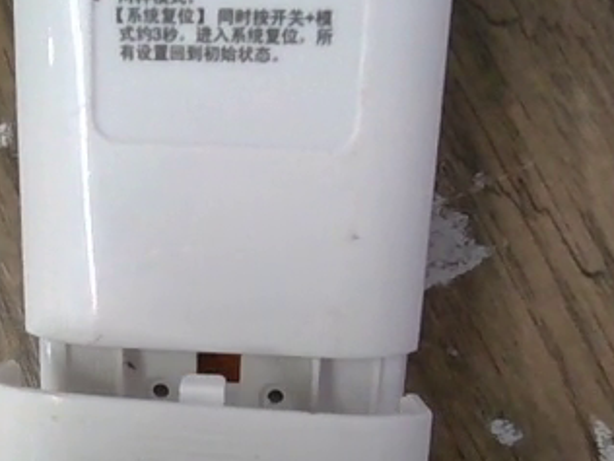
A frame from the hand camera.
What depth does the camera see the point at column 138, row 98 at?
0.086 m
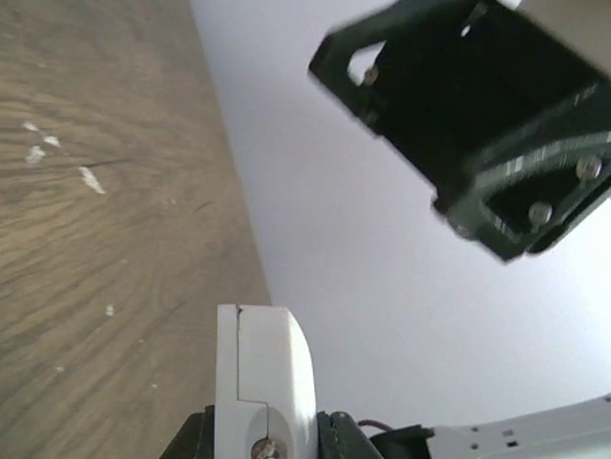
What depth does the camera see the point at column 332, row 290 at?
0.756 m
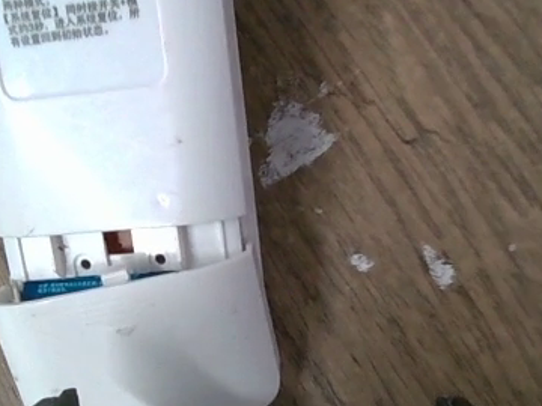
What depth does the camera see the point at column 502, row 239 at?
0.124 m
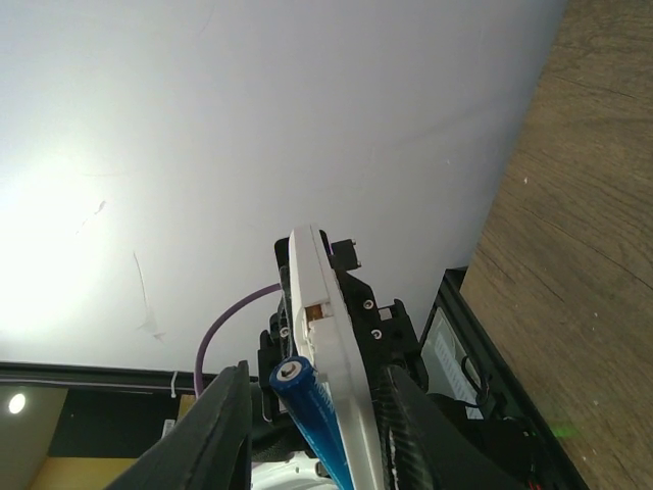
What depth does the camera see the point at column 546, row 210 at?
0.446 m
